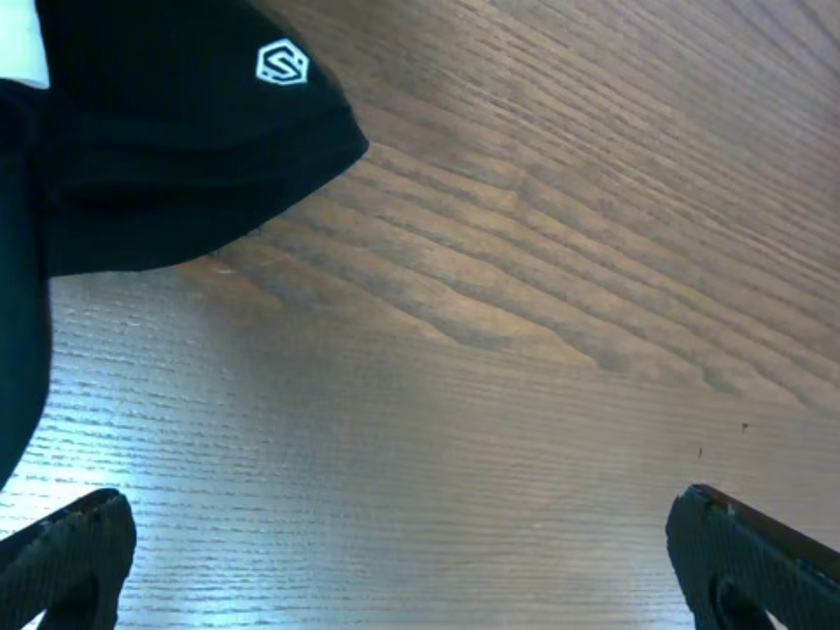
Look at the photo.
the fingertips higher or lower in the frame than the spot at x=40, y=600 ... higher
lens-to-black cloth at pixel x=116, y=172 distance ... 0.170m
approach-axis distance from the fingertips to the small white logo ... 0.140m
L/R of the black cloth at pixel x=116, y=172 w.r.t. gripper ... left
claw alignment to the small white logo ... 0.040m to the left, then 0.065m up
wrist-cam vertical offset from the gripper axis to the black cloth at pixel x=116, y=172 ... 0.036m up
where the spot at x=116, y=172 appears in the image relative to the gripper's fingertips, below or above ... above
